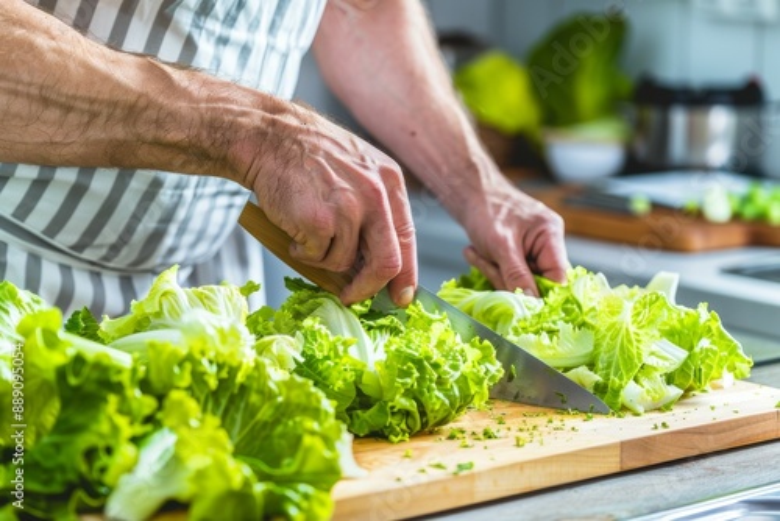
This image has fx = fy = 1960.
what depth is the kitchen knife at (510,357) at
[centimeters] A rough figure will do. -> Depth: 165 centimeters.
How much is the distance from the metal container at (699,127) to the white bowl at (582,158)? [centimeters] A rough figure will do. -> It's about 23 centimeters.
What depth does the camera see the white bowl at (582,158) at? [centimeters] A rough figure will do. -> Approximately 321 centimeters.
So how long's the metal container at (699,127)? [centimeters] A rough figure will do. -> Roughly 21 centimeters.
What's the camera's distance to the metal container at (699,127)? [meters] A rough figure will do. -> Roughly 3.06 meters from the viewpoint.
